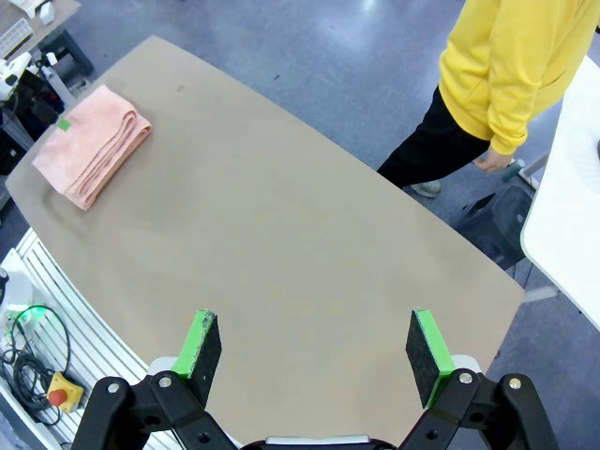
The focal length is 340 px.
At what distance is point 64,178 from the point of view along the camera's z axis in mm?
605

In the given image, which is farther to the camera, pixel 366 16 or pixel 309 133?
pixel 366 16

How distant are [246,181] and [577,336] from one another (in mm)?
2133

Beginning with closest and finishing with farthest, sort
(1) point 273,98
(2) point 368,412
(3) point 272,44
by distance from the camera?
1. (2) point 368,412
2. (1) point 273,98
3. (3) point 272,44

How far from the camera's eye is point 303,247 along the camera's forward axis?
0.654 metres

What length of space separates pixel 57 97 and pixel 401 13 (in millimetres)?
2506

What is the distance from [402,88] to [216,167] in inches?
63.67

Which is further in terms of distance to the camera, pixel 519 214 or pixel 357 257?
pixel 519 214

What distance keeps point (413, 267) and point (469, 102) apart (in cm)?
42.8

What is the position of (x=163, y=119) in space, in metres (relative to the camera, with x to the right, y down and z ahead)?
(-0.324, -0.264, 0.725)

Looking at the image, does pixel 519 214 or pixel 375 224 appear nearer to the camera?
pixel 375 224

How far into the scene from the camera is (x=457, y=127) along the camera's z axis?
0.814 m

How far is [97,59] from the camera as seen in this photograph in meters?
1.867

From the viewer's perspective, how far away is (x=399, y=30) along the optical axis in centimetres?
207.7

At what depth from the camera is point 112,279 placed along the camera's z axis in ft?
2.007

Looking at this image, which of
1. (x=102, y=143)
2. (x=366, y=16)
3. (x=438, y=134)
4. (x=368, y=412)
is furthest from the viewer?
(x=366, y=16)

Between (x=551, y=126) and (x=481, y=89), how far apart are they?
1.907 m

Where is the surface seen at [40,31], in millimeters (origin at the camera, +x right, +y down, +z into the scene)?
(-1239, -954, 1055)

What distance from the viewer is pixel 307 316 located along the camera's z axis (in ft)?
2.021

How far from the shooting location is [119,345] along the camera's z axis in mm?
707

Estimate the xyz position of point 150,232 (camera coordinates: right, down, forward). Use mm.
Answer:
(-307, 0, 646)

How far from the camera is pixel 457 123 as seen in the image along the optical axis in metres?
0.794

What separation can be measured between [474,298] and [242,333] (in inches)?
18.76
